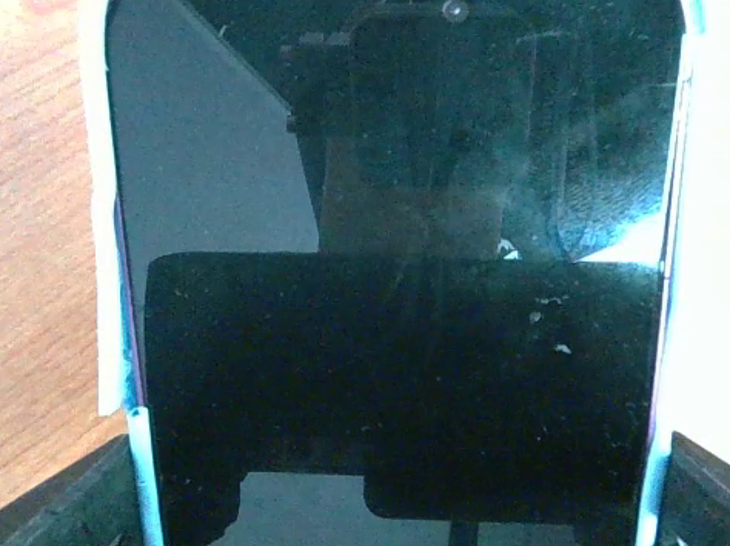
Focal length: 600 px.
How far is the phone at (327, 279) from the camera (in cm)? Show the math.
True size ≈ 7.0 cm
Edge pixels: (120, 279), (667, 279)
Size in the image = 667 - 120 = 547 px
Distance = focal length * true size / size in the image = 600 * 7.0 / 547 = 7.7 cm
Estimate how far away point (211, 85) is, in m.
0.072
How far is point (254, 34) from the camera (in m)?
0.070
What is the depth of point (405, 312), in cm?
8.0
